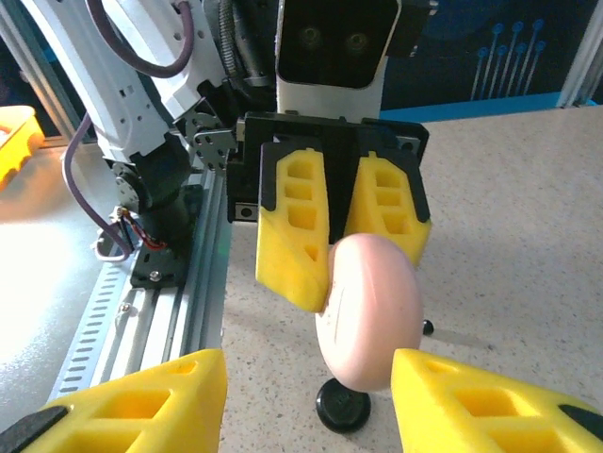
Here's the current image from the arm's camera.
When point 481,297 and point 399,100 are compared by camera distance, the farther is point 399,100.
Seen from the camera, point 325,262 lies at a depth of 0.124 m.
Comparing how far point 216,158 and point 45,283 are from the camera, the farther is point 45,283.
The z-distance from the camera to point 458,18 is 0.660 m.
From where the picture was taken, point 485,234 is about 0.484 m away.
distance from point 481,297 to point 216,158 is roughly 0.325 m
